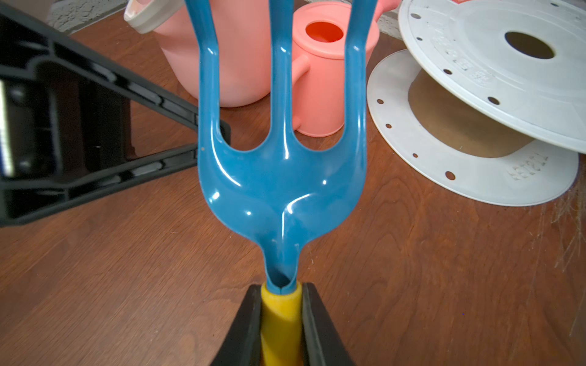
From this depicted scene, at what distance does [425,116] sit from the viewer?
0.979ft

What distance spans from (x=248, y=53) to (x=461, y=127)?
0.281 meters

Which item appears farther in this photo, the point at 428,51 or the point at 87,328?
the point at 428,51

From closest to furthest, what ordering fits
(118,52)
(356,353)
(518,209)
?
(356,353)
(518,209)
(118,52)

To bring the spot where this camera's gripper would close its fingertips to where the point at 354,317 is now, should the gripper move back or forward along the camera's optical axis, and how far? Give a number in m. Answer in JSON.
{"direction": "forward", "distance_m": 0.103}

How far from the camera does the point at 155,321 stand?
0.194 meters

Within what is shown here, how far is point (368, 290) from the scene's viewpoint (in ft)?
0.686

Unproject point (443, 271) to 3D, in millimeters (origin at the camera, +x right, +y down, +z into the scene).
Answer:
(171, 91, 220)

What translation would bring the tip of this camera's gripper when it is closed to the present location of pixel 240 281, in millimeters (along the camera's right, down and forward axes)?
(-45, 46, 115)

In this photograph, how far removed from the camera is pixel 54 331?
18.9cm

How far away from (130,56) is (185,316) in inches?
15.89

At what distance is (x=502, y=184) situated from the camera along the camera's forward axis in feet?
0.871

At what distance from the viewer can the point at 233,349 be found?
0.061 m

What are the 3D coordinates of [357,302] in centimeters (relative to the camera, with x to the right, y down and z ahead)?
(7.4, 11.3, 20.4)

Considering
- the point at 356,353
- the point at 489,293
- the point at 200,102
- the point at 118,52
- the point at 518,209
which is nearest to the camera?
the point at 200,102

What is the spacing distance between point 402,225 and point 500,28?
0.253 m

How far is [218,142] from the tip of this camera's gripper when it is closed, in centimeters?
7.4

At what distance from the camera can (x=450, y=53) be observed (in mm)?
222

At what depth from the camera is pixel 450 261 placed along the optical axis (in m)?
0.224

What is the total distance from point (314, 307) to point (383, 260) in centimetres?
17.9

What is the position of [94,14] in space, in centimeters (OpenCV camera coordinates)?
(-43.5, -35.6, 47.1)

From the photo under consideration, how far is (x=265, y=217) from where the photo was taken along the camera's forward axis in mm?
93

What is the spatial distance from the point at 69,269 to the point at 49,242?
1.65 inches

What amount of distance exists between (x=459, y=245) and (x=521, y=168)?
6.06 inches

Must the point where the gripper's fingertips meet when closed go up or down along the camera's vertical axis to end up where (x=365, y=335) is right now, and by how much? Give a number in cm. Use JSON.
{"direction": "down", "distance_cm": 8.5}

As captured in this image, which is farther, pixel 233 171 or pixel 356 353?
pixel 356 353

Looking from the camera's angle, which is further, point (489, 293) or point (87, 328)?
point (489, 293)
